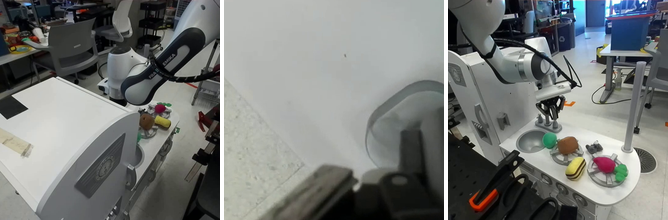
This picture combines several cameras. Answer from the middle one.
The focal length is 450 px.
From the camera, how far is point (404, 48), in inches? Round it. 10 inches
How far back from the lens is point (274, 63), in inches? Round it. 11 inches
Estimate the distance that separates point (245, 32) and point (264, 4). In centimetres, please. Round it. 2 centimetres
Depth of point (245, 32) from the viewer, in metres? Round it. 0.27 metres
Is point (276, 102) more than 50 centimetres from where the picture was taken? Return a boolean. false
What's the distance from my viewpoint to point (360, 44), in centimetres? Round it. 26 centimetres
